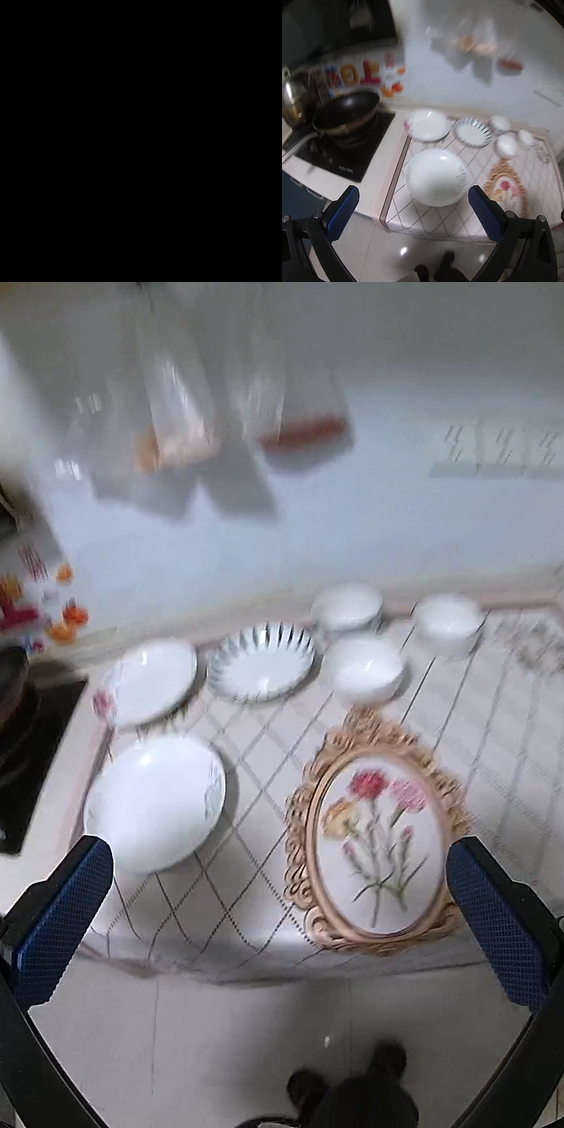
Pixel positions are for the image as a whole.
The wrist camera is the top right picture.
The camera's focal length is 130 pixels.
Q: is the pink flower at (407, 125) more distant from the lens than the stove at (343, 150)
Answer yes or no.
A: yes
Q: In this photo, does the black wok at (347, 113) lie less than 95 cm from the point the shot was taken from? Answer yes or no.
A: yes
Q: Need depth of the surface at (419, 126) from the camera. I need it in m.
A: 0.601
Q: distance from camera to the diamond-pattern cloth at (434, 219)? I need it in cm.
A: 33.4
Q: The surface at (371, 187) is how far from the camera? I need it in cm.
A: 39.2
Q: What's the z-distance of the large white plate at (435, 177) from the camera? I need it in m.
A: 0.433
